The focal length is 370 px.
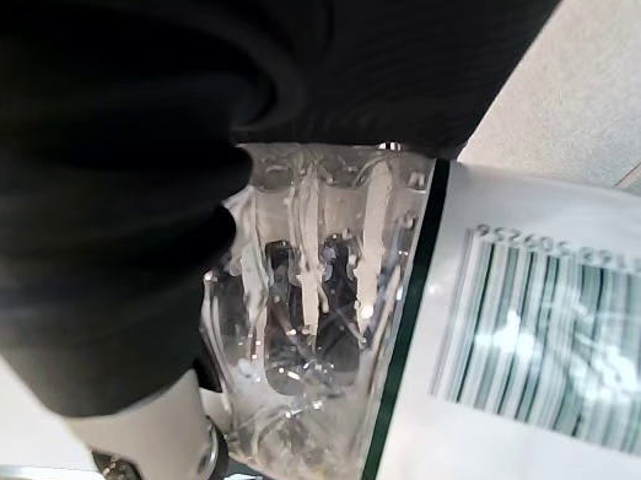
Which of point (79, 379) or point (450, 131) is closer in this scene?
point (79, 379)

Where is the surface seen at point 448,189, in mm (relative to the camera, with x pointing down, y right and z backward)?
(-10, 26, -76)

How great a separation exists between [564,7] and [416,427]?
254mm

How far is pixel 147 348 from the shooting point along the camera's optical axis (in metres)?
0.06

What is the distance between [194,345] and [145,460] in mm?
27

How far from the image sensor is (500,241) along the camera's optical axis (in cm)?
7.0

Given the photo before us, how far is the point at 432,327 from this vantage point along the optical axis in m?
0.07

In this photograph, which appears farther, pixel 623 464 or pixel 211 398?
pixel 211 398

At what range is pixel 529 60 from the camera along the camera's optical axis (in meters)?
0.23

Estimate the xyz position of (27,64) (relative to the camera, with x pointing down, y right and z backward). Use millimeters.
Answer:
(-17, -28, -37)

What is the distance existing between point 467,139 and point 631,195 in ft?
0.11

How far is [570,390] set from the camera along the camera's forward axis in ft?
0.20

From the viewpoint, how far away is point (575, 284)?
6.6 cm

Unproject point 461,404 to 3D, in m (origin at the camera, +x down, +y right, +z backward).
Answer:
(0.030, 0.025, -0.064)

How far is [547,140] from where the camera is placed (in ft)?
0.77

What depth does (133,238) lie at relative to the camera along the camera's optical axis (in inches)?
1.92

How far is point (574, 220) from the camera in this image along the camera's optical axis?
72 mm

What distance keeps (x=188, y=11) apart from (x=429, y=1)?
0.095ft

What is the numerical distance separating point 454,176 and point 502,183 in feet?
0.03

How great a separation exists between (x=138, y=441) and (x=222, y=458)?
0.076 ft
